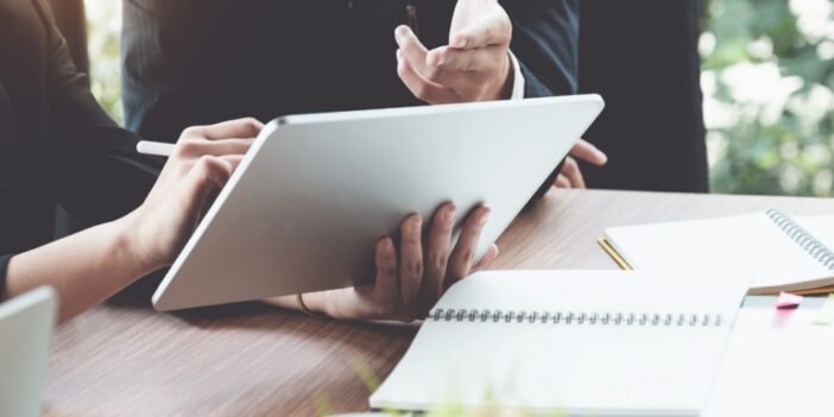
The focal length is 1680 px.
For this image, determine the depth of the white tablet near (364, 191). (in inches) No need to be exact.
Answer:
~41 in
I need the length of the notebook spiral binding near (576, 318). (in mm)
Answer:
~192 mm
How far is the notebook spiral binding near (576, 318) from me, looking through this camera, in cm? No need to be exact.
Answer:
~111 cm
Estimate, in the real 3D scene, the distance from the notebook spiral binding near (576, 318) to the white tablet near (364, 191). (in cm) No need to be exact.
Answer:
~17 cm
